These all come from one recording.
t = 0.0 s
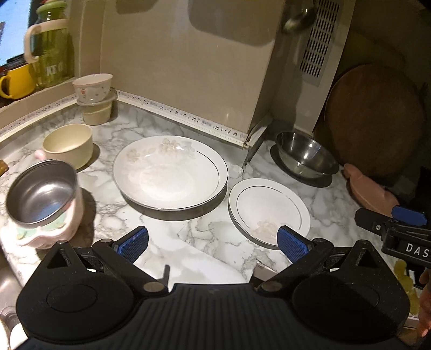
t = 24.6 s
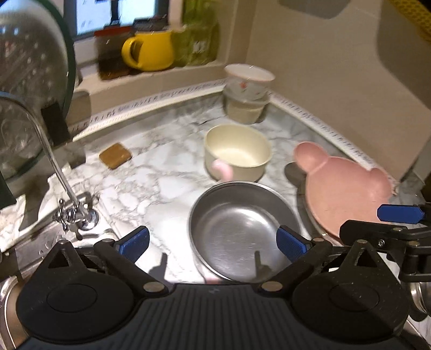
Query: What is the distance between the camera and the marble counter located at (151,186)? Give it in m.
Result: 0.313
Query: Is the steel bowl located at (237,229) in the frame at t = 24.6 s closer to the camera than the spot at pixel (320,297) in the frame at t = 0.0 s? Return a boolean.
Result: False
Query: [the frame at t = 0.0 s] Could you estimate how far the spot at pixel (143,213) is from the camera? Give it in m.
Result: 0.298
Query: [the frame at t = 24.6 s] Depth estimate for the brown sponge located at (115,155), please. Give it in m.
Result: 0.333
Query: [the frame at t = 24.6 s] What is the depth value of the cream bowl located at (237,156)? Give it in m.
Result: 0.382
